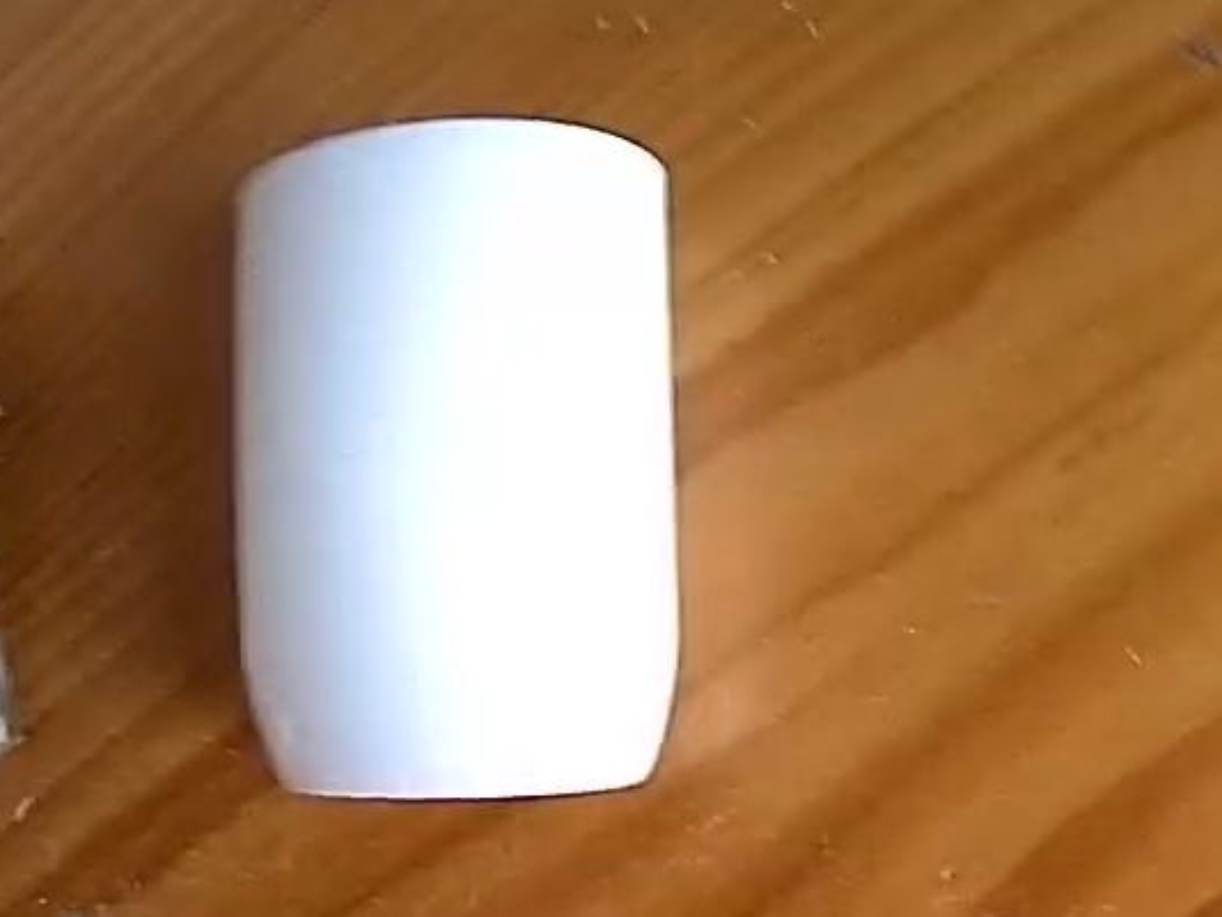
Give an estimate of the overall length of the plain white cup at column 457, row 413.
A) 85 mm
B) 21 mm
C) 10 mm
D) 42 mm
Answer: A
